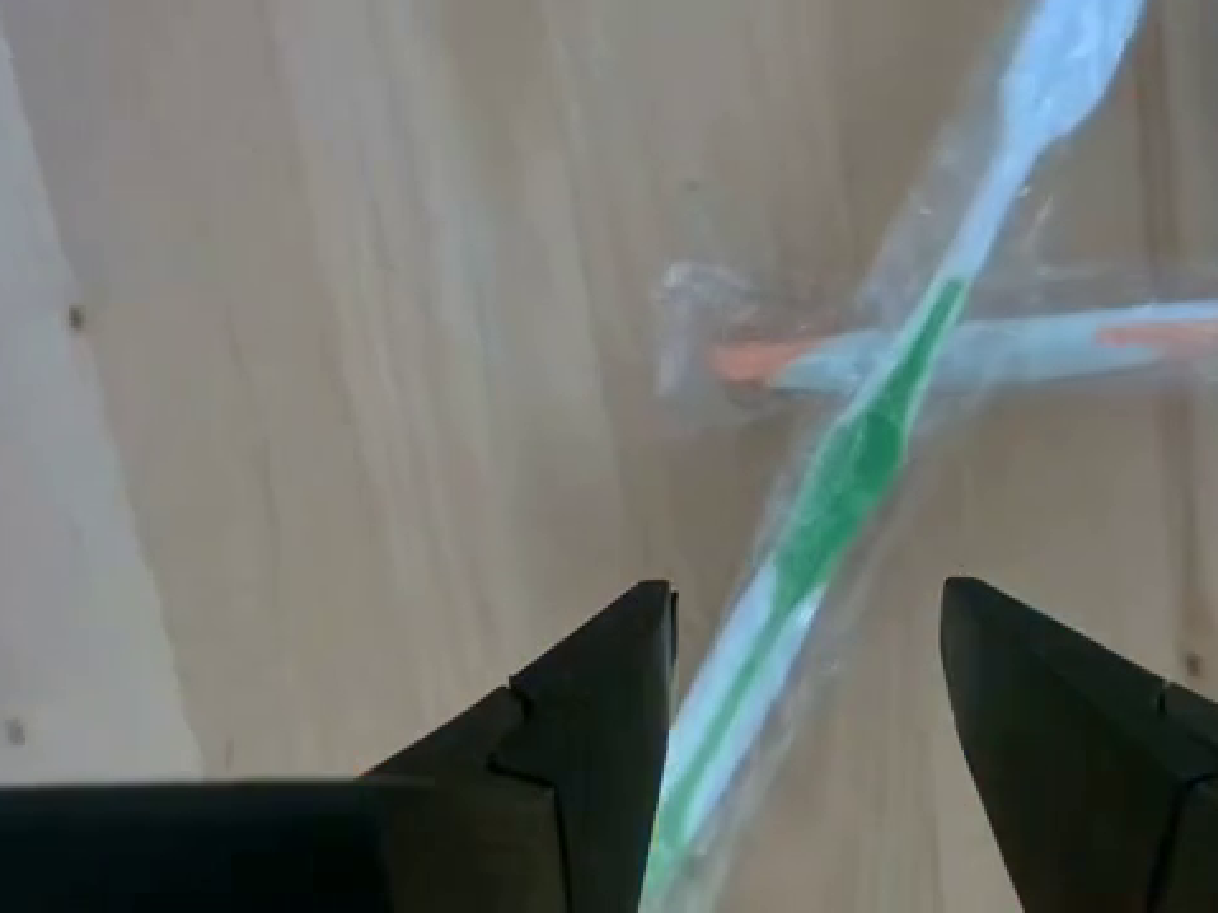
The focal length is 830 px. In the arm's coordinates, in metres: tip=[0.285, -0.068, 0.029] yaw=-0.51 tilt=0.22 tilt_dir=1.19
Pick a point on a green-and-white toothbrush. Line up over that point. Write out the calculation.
Green-and-white toothbrush: pixel (860, 469)
Spot straight below the gripper: (790, 545)
Offset right in the picture ≈ 0.012 m
Offset up in the picture ≈ 0.014 m
Picture right, in the arm's axes = (cos(yaw), sin(yaw)) = (cos(-0.51), sin(-0.51)) = (0.873, -0.488)
Picture up, in the arm's axes = (-sin(yaw), cos(yaw)) = (0.488, 0.873)
Move = offset right × picture right + offset up × picture up = 0.012 × (0.873, -0.488) + 0.014 × (0.488, 0.873) = (0.017, 0.006) m
New position = tip + move = (0.285, -0.068) + (0.017, 0.006) = (0.302, -0.062) m
Length of the move = √(0.017² + 0.006²) = 0.018 m
Lined up already (within 0.02 m)? 0.018 < 0.02, so yes
